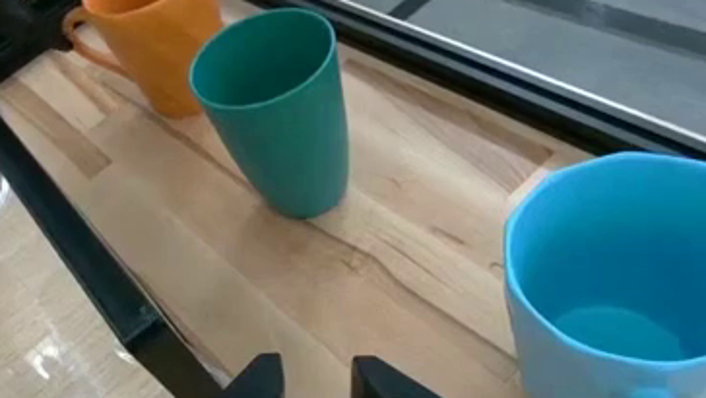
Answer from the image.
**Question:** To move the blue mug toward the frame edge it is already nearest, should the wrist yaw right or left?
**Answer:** Left

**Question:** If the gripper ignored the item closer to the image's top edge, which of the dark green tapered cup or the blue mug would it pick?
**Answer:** The blue mug

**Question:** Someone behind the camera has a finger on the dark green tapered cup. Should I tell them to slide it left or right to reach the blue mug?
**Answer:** Right

